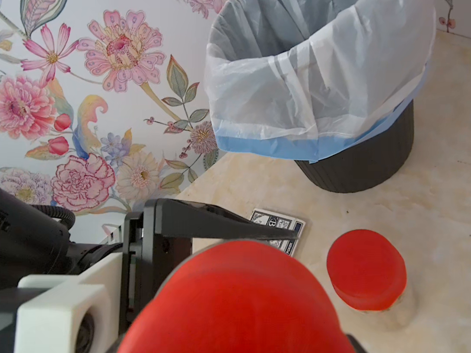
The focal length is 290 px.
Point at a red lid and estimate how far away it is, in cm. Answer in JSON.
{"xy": [365, 262], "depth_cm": 27.7}
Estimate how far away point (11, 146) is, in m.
0.590
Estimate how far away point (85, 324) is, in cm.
10.9
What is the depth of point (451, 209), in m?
0.377
